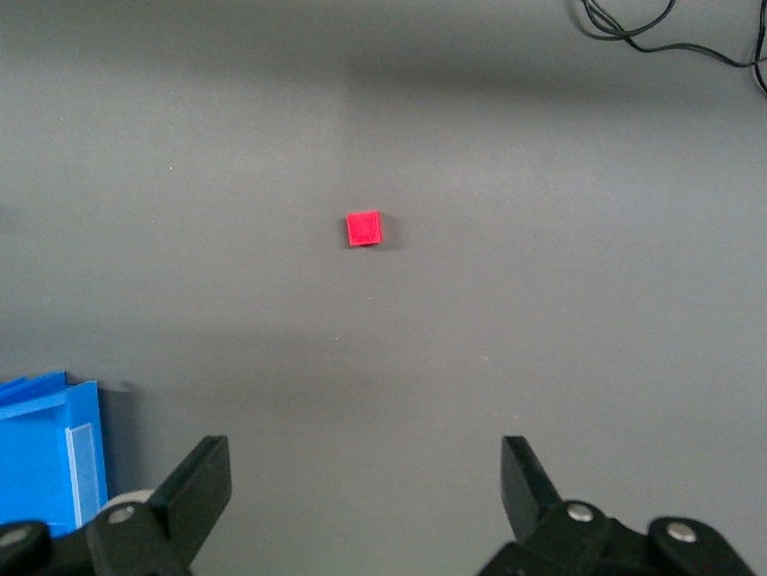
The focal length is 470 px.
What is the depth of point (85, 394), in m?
0.582
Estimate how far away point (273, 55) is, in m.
0.551
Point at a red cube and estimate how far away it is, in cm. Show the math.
Location: (363, 225)
Opposite edges: (363, 213), (366, 245)
Size in the image = √((366 − 363)² + (245 − 213)²) = 32 px
Physical size ≈ 3.9 cm
Depth = focal length × physical size ÷ size in the image = 470 × 3.9 ÷ 32 = 57.3 cm
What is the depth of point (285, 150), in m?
0.565
